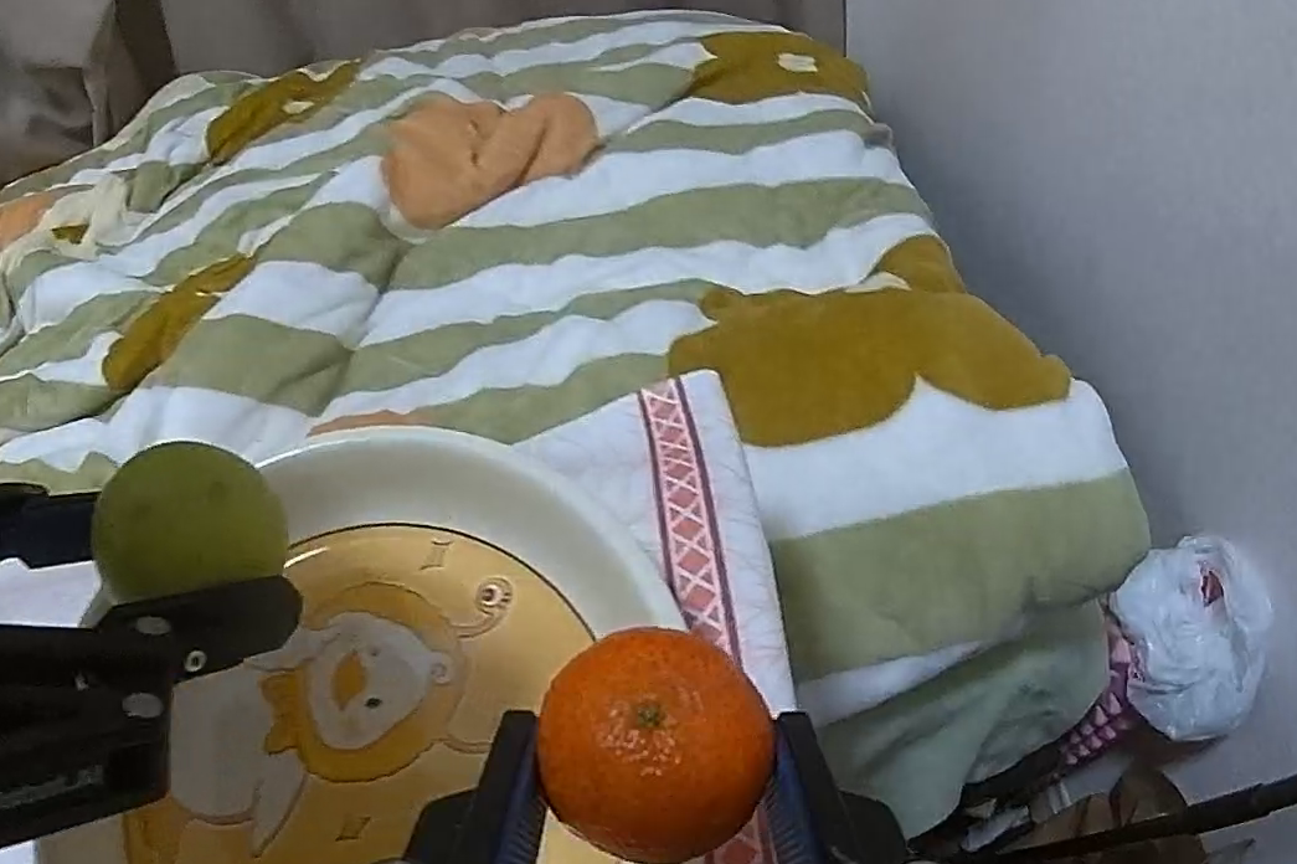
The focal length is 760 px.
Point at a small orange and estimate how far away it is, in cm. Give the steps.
Location: (650, 728)
Opposite edges: (547, 691), (759, 797)
Size in pixels = sqrt((759 - 547)^2 + (797 - 691)^2) = 237 px
Real size ≈ 3.4 cm
Depth = focal length * real size / size in pixels = 760 * 3.4 / 237 = 10.9 cm
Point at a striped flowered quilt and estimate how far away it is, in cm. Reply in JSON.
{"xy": [693, 189], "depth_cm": 62.6}
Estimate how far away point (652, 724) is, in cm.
10.3
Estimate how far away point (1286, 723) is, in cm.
42.5
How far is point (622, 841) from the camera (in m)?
0.105
